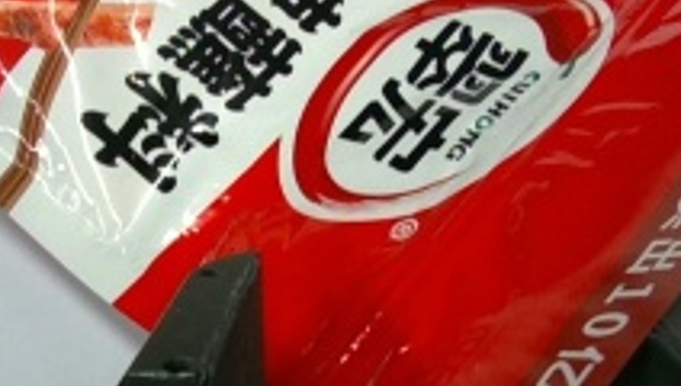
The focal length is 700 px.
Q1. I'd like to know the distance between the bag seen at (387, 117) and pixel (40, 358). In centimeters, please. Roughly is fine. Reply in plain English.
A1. Best guess: 9 cm.

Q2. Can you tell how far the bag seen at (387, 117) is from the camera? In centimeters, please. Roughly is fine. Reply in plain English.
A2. The bag seen at (387, 117) sits about 16 cm away.

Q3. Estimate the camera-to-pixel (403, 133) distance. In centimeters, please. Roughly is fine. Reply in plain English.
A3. Roughly 16 cm from the viewpoint.

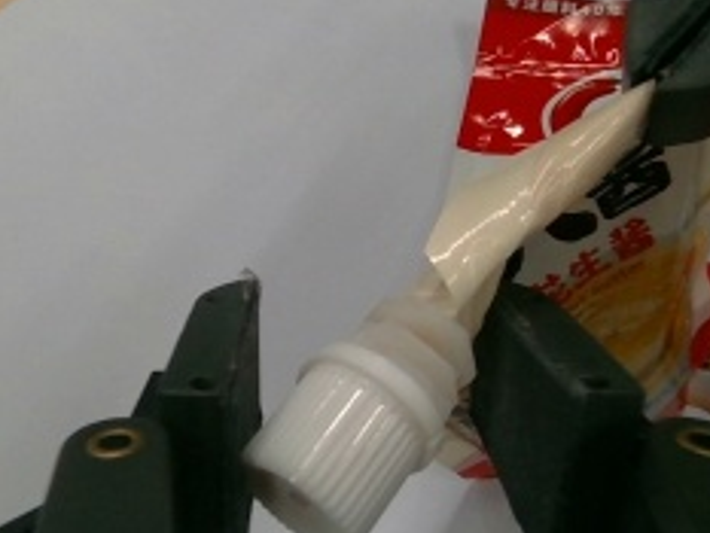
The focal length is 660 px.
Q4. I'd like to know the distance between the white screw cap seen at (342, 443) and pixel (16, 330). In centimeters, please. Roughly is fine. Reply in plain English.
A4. Best guess: 21 cm.

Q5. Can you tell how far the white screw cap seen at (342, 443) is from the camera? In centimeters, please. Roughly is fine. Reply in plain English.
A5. The white screw cap seen at (342, 443) sits about 8 cm away.

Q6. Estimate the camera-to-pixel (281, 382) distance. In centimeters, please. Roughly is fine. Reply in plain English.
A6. Roughly 23 cm from the viewpoint.

